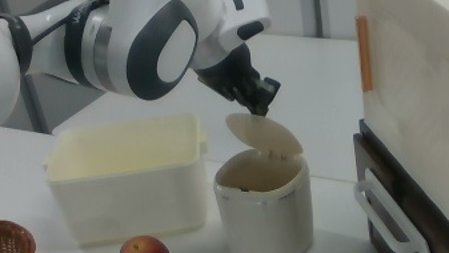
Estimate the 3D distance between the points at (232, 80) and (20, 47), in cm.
27.6
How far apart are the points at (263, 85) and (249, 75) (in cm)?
2.4
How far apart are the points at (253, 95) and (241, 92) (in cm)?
3.3
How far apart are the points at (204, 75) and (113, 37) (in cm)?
18.3
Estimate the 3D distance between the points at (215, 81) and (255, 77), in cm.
5.7
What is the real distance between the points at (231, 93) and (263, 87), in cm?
6.1
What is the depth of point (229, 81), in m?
1.03
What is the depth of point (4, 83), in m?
0.69
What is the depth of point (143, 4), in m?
0.85
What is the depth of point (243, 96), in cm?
108.2
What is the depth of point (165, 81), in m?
0.88
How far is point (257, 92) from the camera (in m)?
1.11
